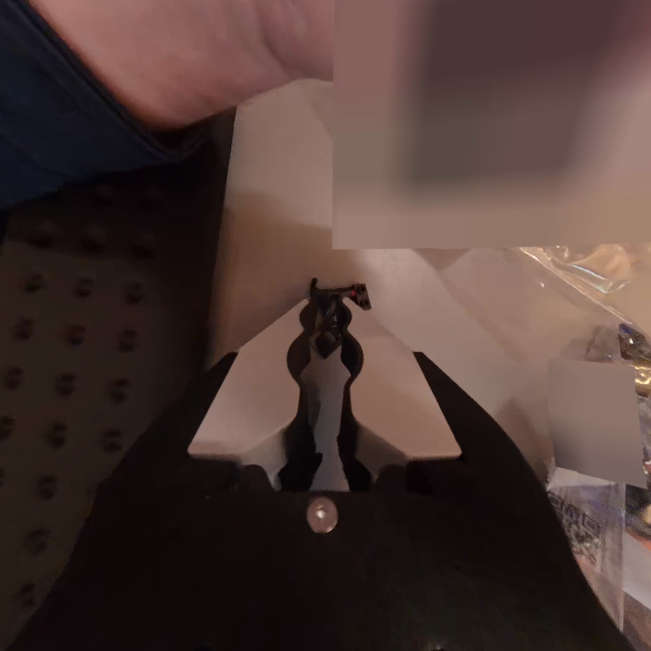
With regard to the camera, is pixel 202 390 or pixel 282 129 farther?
pixel 282 129

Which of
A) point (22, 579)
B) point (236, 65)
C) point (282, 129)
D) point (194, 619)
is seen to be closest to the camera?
point (194, 619)

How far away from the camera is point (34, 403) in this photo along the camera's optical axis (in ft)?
0.396

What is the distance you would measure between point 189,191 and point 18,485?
15.2 centimetres

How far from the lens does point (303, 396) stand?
0.256ft

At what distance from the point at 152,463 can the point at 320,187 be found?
165mm

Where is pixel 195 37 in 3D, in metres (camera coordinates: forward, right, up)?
(0.063, -0.030, 0.067)

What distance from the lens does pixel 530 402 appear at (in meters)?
0.177

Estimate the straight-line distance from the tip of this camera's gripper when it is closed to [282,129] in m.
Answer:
0.113

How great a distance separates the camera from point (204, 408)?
0.074 metres

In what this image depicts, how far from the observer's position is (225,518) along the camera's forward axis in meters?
0.049

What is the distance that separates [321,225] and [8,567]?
0.215 metres

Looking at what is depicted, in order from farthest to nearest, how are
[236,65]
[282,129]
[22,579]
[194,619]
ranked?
[282,129]
[22,579]
[236,65]
[194,619]

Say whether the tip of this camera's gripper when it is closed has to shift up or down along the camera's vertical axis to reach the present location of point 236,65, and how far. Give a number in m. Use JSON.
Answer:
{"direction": "up", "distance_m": 0.052}

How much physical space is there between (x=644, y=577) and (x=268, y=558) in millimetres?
200

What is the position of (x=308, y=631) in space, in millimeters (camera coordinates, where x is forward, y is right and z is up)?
(38, -2, -42)

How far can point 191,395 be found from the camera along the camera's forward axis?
0.254 feet

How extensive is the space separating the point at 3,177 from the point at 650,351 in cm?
34.8

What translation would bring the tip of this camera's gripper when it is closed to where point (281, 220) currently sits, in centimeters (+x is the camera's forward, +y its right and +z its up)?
(1.3, -2.7, 4.9)

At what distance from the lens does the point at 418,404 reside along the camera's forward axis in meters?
0.076

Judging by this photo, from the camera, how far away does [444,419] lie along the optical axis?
0.071 m

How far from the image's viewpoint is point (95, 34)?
0.064 m

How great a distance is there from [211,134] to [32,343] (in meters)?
0.133

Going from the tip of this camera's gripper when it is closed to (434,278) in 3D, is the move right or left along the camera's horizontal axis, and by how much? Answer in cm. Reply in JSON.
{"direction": "right", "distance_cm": 7.0}

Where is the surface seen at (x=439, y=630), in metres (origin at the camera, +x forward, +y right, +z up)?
(0.038, 0.016, -0.042)

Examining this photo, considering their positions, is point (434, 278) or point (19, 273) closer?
point (19, 273)

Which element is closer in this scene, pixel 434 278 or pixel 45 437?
pixel 45 437
